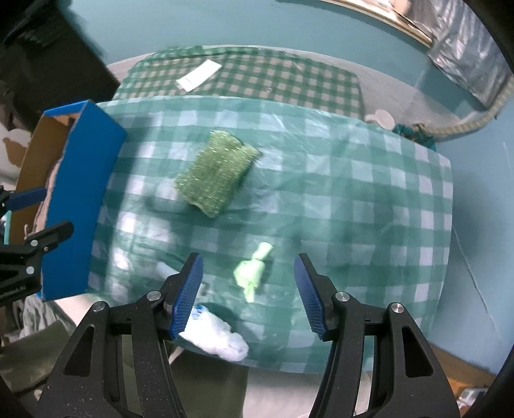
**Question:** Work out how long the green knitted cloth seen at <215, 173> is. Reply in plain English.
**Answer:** Best guess, 4.1 inches.

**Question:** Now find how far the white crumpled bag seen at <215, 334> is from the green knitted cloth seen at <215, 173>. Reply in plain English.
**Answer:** Around 7.6 inches, point to point.

